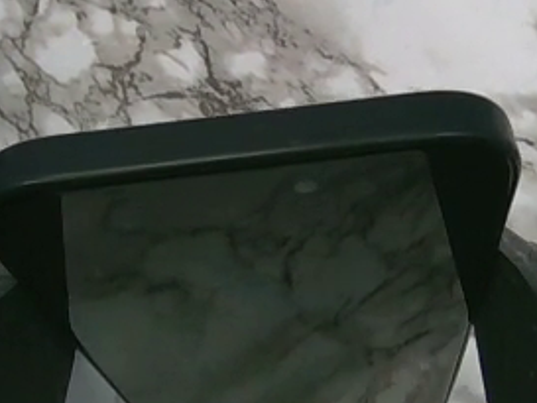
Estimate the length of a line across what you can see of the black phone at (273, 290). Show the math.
True size: about 7.1 cm
Opposite edges: (59, 316), (493, 264)
Apparent size = sqrt((493 - 59)^2 + (316 - 264)^2) = 437 px
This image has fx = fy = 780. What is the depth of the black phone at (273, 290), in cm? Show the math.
Depth = focal length * true size / apparent size = 780 * 7.1 / 437 = 12.7 cm
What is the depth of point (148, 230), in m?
0.109
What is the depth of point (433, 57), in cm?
28.9
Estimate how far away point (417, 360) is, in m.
0.158
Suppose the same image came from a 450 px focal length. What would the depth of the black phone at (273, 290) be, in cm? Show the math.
Depth = focal length * true size / apparent size = 450 * 7.1 / 437 = 7.3 cm
